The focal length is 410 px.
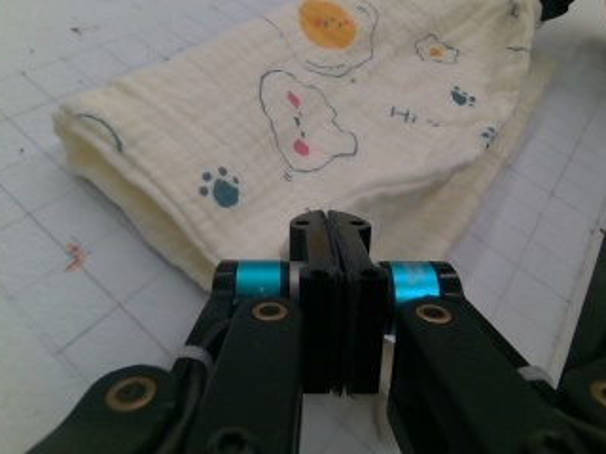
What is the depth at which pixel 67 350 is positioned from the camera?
0.374 feet

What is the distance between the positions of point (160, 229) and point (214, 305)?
0.053 m

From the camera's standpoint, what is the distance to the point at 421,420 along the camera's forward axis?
7.0cm

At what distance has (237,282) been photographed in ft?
0.278

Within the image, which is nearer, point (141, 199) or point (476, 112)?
point (141, 199)

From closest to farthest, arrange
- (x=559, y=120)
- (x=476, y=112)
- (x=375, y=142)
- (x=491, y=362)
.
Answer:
(x=491, y=362) → (x=375, y=142) → (x=476, y=112) → (x=559, y=120)

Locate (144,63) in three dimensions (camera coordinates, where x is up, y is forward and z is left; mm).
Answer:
(81, 199, 78)

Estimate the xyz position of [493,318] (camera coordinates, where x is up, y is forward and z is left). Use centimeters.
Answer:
(-3.4, 15.6, -7.1)

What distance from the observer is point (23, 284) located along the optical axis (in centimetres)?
12.2

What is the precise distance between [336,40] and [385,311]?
18.1 cm

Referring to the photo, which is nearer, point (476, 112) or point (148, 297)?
point (148, 297)

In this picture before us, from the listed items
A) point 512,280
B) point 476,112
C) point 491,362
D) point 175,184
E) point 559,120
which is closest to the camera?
point 491,362

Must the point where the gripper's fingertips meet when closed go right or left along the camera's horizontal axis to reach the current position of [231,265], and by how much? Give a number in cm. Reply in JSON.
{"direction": "left", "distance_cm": 2.0}

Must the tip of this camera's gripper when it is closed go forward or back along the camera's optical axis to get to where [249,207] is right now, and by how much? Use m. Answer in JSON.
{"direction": "forward", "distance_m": 0.029}

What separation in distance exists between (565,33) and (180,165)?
365 mm

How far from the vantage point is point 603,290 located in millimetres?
298

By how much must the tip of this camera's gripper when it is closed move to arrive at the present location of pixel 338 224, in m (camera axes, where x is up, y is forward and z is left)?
(0.008, -0.009, -0.004)

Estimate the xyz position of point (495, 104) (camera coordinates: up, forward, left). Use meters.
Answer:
(0.066, 0.225, -0.103)

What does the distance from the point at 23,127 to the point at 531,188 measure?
232 millimetres

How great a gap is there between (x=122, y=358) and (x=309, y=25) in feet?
0.606

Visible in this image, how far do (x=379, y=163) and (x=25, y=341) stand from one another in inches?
5.74

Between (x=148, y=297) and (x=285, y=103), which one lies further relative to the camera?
(x=285, y=103)

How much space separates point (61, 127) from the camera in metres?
0.127

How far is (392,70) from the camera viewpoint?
228mm

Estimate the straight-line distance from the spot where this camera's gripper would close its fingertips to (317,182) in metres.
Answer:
0.060

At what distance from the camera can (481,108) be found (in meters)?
0.224

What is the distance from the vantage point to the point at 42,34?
195 millimetres
